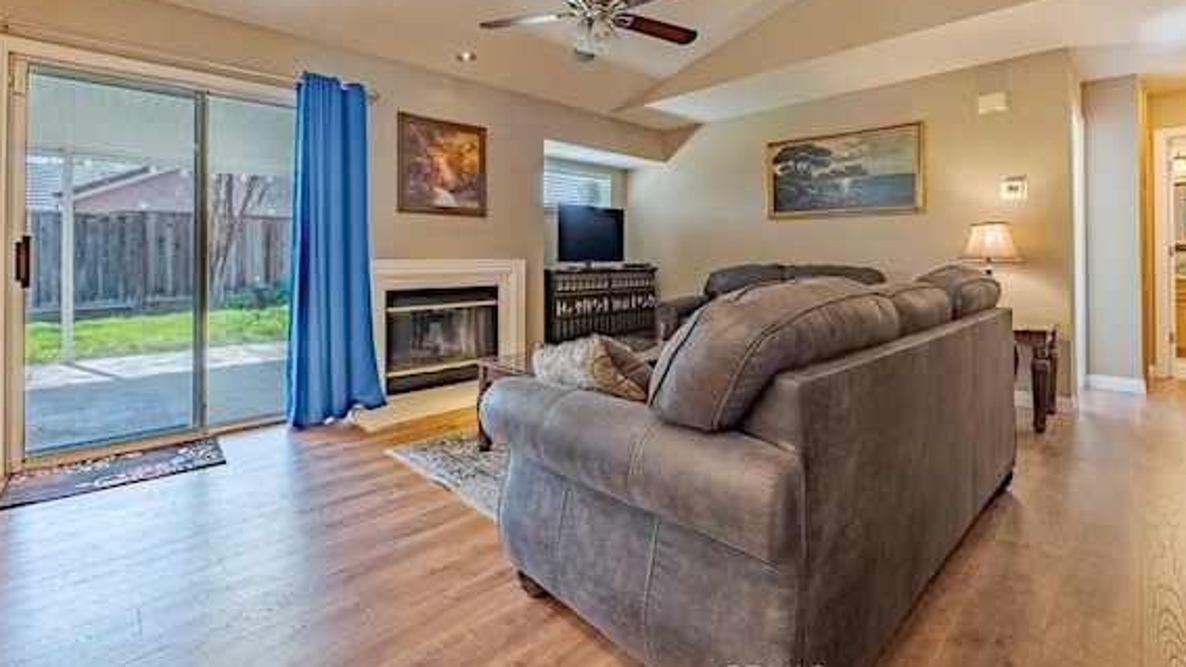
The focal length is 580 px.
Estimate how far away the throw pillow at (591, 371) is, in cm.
169.1
